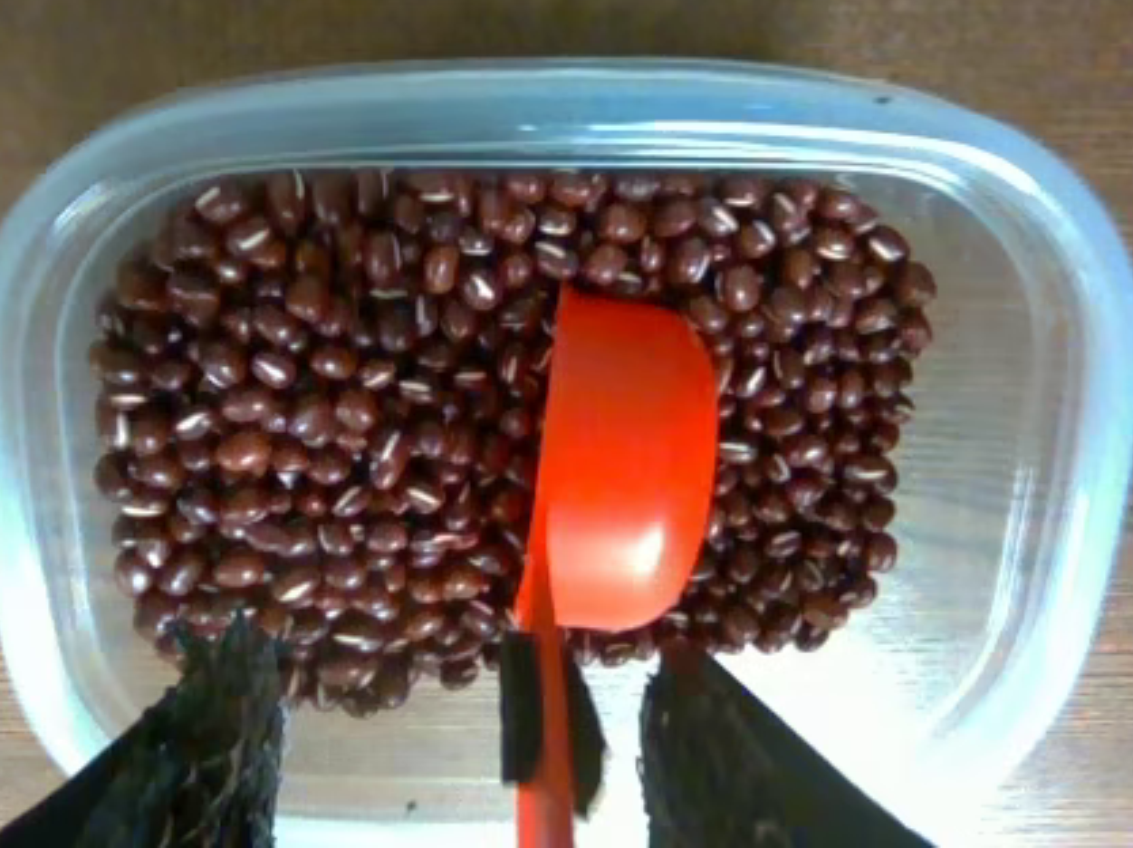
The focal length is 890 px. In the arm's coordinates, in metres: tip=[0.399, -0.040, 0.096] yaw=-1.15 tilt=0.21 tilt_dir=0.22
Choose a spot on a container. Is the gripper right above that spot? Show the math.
Container: pixel (1044, 422)
Where the gripper would land: (461, 510)
Offset right in the image ≈ 0.085 m
Offset up in the image ≈ 0.017 m
Image right, in the arm's axes = (cos(yaw), sin(yaw)) = (cos(-1.15), sin(-1.15)) = (0.408, -0.913)
Image up, in the arm's axes = (-sin(yaw), cos(yaw)) = (0.913, 0.408)
Move = offset right · image right + offset up · image up = 0.085 · (0.408, -0.913) + 0.017 · (0.913, 0.408) = (0.050, -0.071) m
Target = tip + move = (0.399, -0.040) + (0.050, -0.071) = (0.449, -0.111) m
Length of the move = √(0.050² + (-0.071)²) = 0.087 m
Lined up (within 0.02 m)? 0.087 ≥ 0.02, so no
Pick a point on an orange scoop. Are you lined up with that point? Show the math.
Orange scoop: pixel (628, 436)
Where the gripper would land: (461, 510)
Offset right in the image ≈ 0.024 m
Offset up in the image ≈ 0.014 m
Image right, in the arm's axes = (cos(yaw), sin(yaw)) = (cos(-1.15), sin(-1.15)) = (0.408, -0.913)
Image up, in the arm's axes = (-sin(yaw), cos(yaw)) = (0.913, 0.408)
Move = offset right · image right + offset up · image up = 0.024 · (0.408, -0.913) + 0.014 · (0.913, 0.408) = (0.023, -0.016) m
Target = tip + move = (0.399, -0.040) + (0.023, -0.016) = (0.422, -0.056) m
Length of the move = √(0.023² + (-0.016)²) = 0.028 m
Lined up (within 0.02 m)? 0.028 ≥ 0.02, so no
